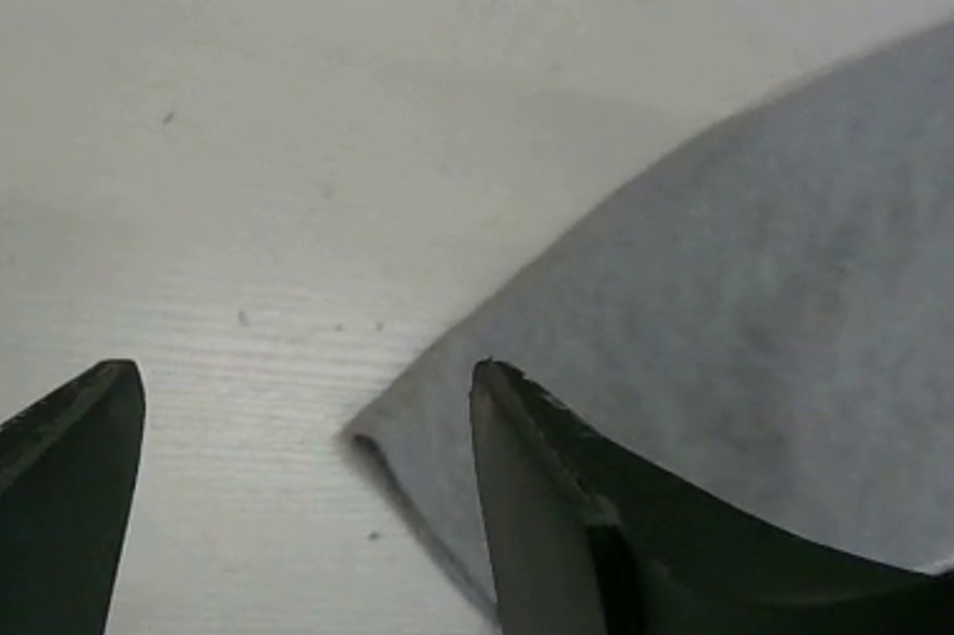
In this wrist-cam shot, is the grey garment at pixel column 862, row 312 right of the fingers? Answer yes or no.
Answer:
yes
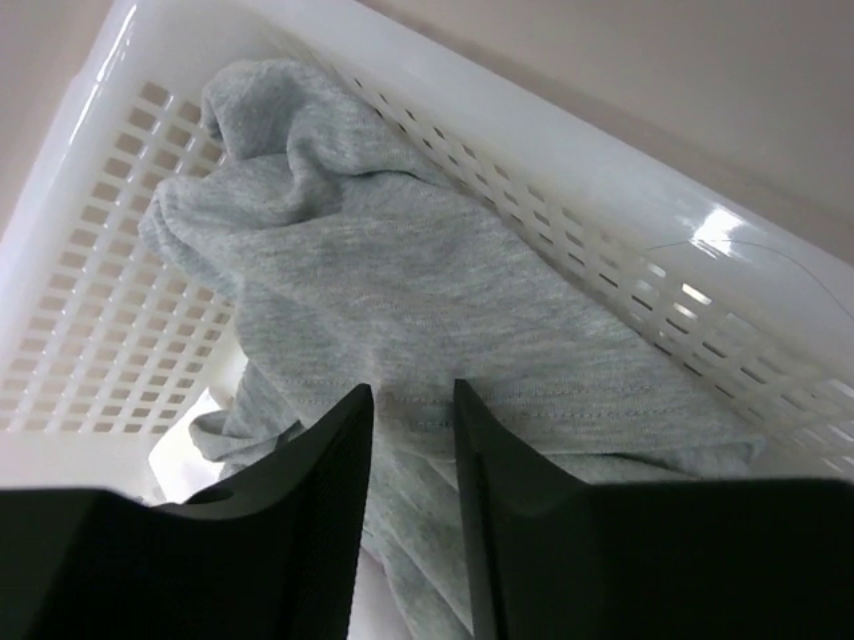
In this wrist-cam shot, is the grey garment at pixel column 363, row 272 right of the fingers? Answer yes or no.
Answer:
no
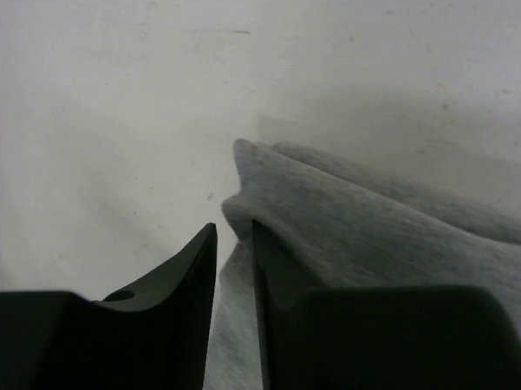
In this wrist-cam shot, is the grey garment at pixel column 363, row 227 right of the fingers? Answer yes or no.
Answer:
yes
